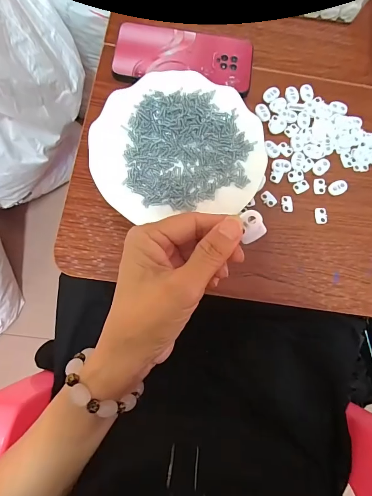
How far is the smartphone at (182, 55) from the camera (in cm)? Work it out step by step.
Edges: (115, 47), (251, 69)
Actual size across the view ≈ 16.8 cm
Size in the image = √((251 − 115)² + (69 − 47)²) = 138 px
Focal length ≈ 320 px
Distance = focal length × actual size ÷ size in the image = 320 × 16.8 ÷ 138 = 39.0 cm
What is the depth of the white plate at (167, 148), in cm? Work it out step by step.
Edges: (87, 149), (266, 150)
Actual size across the view ≈ 19.8 cm
Size in the image = √((266 − 87)² + (150 − 149)²) = 179 px
Distance = focal length × actual size ÷ size in the image = 320 × 19.8 ÷ 179 = 35.4 cm
